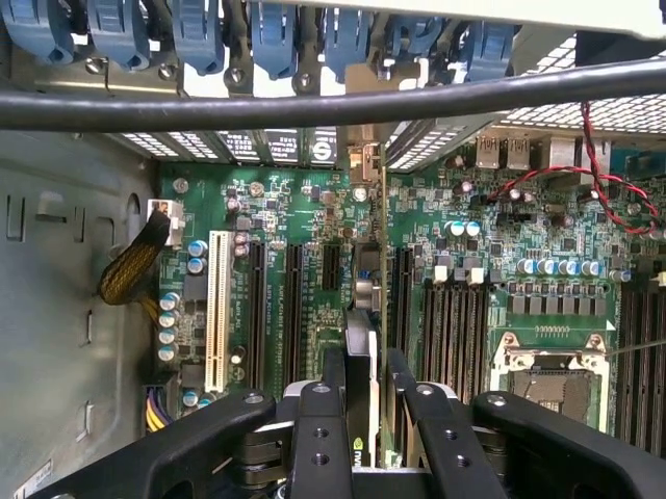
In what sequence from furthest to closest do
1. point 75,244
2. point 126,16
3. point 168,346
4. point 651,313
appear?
point 651,313 → point 168,346 → point 75,244 → point 126,16

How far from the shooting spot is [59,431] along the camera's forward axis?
15.2 cm

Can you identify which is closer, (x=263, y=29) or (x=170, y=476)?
(x=170, y=476)

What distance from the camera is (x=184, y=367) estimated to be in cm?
22.4

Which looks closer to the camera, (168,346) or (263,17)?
(263,17)

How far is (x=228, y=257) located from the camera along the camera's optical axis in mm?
222

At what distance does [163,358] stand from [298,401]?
0.453 ft

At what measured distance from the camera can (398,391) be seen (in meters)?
0.12

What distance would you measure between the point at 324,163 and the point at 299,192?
22mm

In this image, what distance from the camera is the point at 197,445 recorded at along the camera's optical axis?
8.6 cm

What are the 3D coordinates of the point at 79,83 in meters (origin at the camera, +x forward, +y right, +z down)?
(0.118, -0.074, -0.050)

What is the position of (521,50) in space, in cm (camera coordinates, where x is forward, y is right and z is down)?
(12.1, 5.7, -6.1)

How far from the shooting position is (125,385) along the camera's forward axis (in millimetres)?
206

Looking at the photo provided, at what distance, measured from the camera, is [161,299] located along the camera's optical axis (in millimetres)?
221

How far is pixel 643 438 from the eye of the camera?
251 millimetres

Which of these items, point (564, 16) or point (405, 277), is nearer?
point (564, 16)

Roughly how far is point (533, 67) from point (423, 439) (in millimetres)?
120

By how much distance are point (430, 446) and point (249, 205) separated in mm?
176

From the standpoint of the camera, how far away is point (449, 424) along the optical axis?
0.298 ft

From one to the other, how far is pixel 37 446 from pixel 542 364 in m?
0.25

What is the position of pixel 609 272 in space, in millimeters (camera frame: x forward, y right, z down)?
(248, 169, 11)

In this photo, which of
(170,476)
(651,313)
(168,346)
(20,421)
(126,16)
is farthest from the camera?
(651,313)

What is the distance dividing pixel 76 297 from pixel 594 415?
289mm
